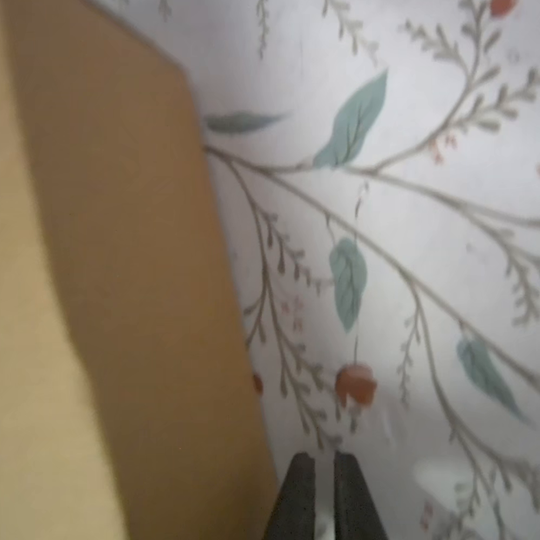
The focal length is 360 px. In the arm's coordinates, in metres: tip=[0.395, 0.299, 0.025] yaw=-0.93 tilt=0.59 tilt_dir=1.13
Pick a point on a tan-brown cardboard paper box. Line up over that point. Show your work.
Tan-brown cardboard paper box: pixel (39, 447)
Spot straight below the gripper: (334, 465)
Error right in the picture ~ -0.034 m
Error up in the picture ~ 0.022 m
Picture right, in the arm's axes = (cos(yaw), sin(yaw)) = (cos(-0.93), sin(-0.93)) = (0.598, -0.802)
Picture up, in the arm's axes = (-sin(yaw), cos(yaw)) = (0.802, 0.598)
Move = error right * picture right + error up * picture up = -0.034 * (0.598, -0.802) + 0.022 * (0.802, 0.598) = (-0.003, 0.040) m
Goal = tip + move = (0.395, 0.299) + (-0.003, 0.040) = (0.392, 0.339) m
Distance to move = sqrt((-0.003)**2 + 0.040**2) = 0.040 m
Lined up already (within 0.02 m)? 0.040 >= 0.02, so no
